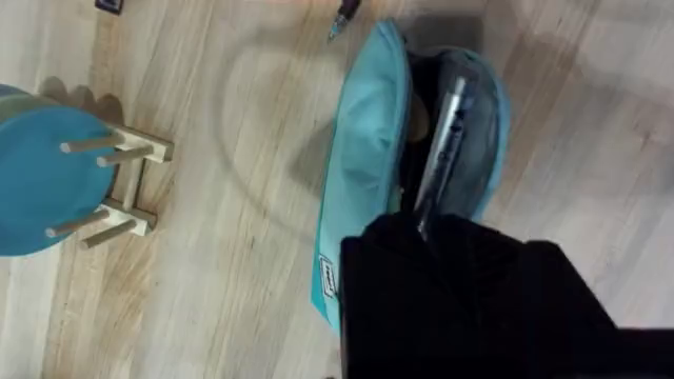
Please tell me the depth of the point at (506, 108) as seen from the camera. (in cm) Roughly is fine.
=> 22 cm
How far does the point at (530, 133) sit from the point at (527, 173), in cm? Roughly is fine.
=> 3 cm
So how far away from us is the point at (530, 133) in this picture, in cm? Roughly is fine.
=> 30 cm
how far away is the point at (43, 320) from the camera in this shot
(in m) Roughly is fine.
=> 0.38 m
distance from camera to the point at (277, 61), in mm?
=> 303 mm
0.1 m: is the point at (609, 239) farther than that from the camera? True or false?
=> true
